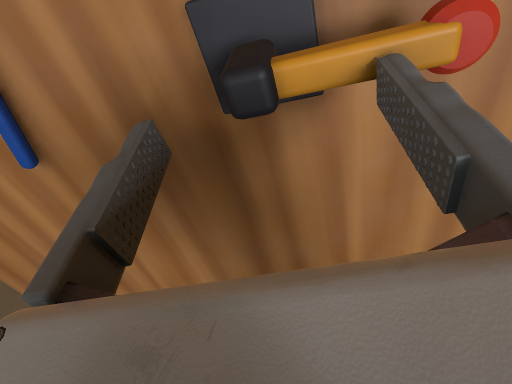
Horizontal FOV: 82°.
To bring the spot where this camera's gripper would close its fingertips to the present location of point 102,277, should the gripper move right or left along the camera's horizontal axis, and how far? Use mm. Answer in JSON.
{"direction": "left", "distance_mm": 54}

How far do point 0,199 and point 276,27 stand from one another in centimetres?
32.9

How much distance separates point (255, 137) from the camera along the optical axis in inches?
8.98

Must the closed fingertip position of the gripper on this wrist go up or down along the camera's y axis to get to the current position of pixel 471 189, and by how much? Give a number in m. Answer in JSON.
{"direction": "down", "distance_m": 0.038}

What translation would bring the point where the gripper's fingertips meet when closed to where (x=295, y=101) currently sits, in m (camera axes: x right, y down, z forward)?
(0.025, -0.025, 0.064)

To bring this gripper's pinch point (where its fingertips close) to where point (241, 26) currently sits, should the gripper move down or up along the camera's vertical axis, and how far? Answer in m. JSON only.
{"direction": "up", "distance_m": 0.056}

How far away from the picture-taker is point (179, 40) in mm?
184

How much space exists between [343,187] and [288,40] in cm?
13.1

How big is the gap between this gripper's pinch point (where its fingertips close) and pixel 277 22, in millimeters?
63

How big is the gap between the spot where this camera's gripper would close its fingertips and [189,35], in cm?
8.3

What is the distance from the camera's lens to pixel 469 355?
0.114 feet

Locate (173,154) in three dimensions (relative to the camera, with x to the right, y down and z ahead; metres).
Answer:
(-0.069, -0.031, 0.247)

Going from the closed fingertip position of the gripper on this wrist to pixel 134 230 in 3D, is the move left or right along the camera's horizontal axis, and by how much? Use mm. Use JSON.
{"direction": "left", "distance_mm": 49}

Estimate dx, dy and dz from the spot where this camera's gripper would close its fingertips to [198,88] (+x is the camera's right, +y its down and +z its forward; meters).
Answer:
(-0.043, -0.034, 0.064)

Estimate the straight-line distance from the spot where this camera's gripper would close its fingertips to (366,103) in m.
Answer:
0.097

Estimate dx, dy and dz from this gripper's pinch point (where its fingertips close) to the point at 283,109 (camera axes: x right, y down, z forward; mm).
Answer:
(17, -20, 69)

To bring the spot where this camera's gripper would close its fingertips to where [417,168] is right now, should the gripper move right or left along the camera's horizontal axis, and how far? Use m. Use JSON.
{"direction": "right", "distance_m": 0.052}

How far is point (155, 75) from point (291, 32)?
0.313 ft

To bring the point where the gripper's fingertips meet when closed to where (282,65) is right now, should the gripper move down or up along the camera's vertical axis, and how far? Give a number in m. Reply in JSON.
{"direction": "up", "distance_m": 0.019}

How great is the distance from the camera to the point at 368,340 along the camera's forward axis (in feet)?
0.127
